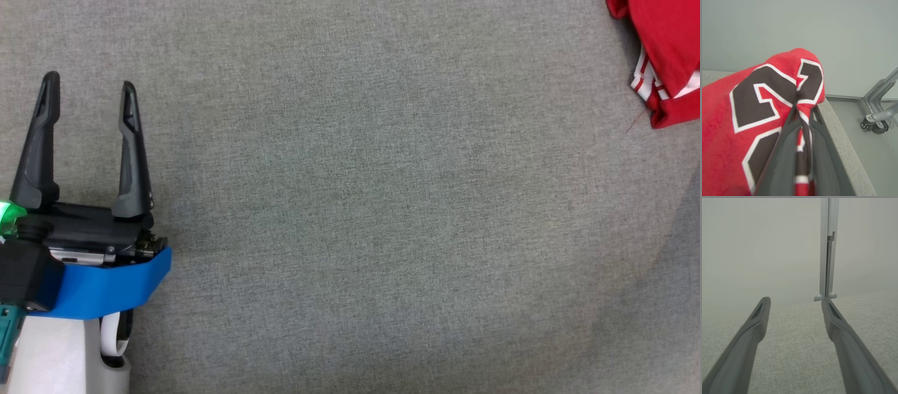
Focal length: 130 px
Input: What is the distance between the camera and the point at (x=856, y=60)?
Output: 0.595 meters
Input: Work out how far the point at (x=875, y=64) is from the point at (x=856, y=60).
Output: 0.126 meters
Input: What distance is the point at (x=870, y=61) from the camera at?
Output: 0.620 meters
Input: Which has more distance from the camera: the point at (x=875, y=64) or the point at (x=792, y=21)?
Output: the point at (x=875, y=64)
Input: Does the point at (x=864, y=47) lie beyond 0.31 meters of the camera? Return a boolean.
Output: true
